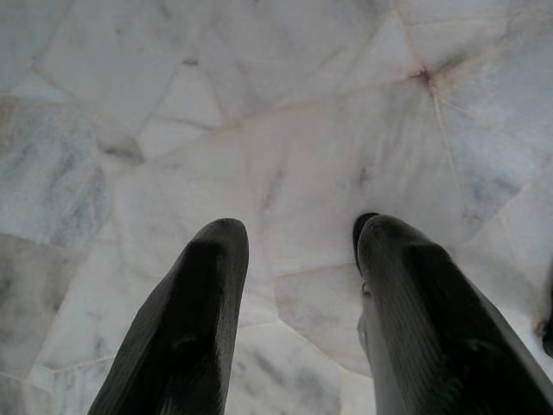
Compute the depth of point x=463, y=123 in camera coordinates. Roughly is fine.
64 centimeters from the camera.
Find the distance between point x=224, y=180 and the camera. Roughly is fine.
Somewhere near 72 centimeters.
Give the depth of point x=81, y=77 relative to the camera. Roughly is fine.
Close to 83 centimeters.
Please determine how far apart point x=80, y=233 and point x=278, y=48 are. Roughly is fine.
That's roughly 60 centimeters.
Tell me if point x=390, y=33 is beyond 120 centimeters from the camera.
nope
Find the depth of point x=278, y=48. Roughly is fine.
Looks like 70 centimeters.
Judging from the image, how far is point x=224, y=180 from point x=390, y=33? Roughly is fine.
About 43 centimeters apart.
